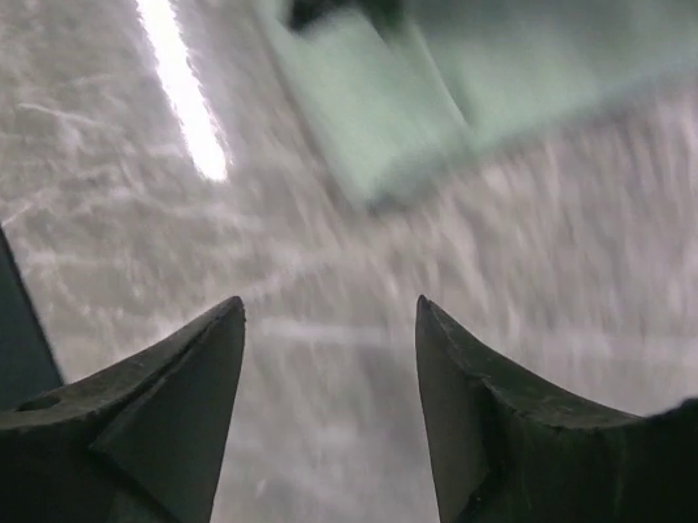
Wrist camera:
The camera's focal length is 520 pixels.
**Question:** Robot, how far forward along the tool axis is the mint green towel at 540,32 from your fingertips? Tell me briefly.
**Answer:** Estimated 14.3 cm.

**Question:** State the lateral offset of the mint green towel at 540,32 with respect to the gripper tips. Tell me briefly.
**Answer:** About 9.2 cm right.

